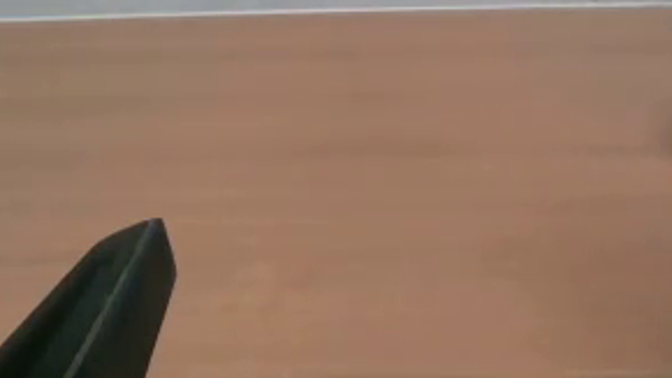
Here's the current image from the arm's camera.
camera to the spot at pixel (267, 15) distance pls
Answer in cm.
91.5 centimetres.
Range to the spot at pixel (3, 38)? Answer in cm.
89.9 centimetres.
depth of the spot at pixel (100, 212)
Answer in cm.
57.3 centimetres.
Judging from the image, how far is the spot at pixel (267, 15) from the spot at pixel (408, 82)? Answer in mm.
254 millimetres.
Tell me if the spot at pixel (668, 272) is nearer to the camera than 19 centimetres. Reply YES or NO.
NO.
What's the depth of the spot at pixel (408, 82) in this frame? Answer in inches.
29.0 inches.
